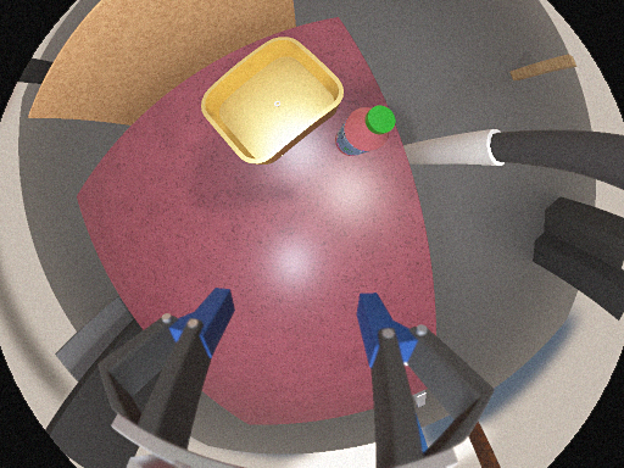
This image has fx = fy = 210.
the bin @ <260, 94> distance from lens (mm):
309
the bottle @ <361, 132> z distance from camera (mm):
211
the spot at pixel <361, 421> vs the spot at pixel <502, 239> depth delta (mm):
701
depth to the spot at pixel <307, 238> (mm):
394
